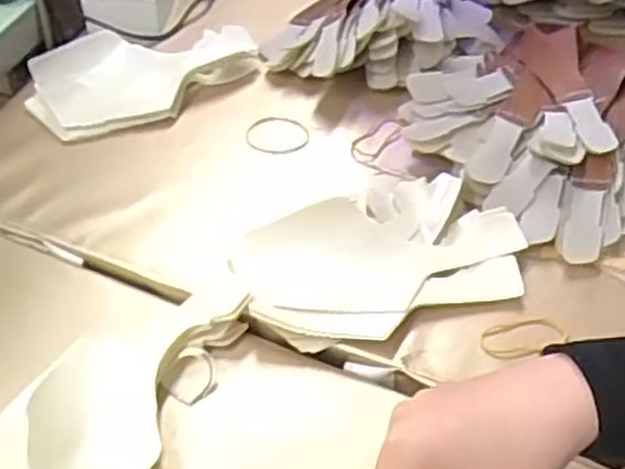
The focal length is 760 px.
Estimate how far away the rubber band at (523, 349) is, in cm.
48.1
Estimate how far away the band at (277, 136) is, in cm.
61.2
